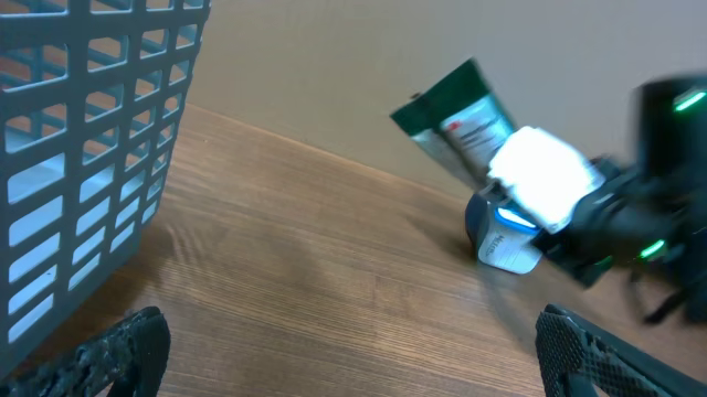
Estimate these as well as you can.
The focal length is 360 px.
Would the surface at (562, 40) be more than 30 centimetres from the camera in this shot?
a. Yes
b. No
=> a
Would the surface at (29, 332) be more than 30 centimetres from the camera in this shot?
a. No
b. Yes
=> a
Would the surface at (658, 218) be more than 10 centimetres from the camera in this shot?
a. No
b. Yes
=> b
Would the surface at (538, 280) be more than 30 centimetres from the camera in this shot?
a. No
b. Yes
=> b
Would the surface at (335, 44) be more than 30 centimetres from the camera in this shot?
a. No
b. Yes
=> b
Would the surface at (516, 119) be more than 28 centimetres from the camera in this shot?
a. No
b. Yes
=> b
